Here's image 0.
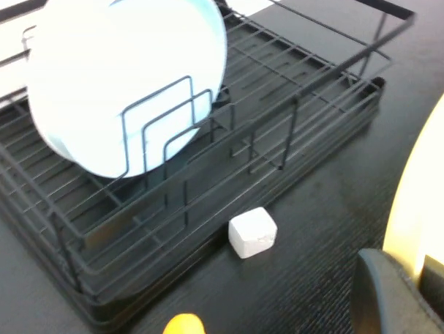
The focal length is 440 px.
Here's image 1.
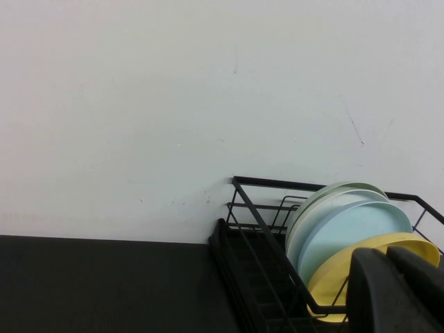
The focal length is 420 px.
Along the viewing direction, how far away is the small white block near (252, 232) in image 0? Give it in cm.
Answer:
~41 cm
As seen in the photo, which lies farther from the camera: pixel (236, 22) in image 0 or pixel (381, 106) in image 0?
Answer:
pixel (236, 22) in image 0
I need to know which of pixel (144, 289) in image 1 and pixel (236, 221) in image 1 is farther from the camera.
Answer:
pixel (236, 221) in image 1
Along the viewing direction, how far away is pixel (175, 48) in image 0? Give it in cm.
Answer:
~42 cm
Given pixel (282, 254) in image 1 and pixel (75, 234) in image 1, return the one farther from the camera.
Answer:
pixel (75, 234) in image 1
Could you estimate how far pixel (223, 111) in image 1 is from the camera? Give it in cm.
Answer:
~64 cm
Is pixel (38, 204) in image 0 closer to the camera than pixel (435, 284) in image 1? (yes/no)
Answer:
no
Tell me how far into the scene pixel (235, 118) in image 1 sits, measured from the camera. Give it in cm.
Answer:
~65 cm
